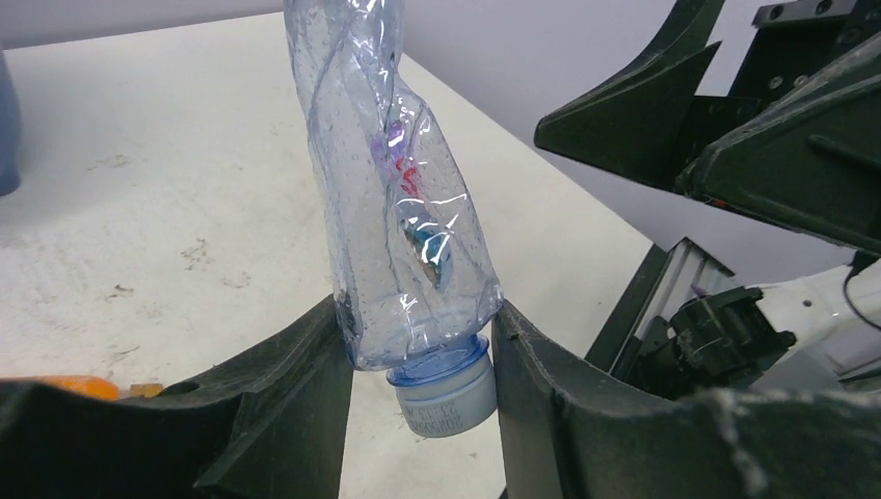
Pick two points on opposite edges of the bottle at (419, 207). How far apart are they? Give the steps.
Actual span: about 3.7 cm
Endpoints: (326, 225), (470, 198)
Span in the image = sqrt((470 - 326)^2 + (225 - 198)^2) = 147 px
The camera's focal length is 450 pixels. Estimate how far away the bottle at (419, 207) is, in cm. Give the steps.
Distance from the camera = focal length * actual span / span in the image = 450 * 3.7 / 147 = 11.3 cm
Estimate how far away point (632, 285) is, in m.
0.614
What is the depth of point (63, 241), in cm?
38.7
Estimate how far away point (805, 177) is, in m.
0.130
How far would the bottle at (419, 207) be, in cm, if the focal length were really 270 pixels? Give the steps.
Distance from the camera = focal length * actual span / span in the image = 270 * 3.7 / 147 = 6.8 cm
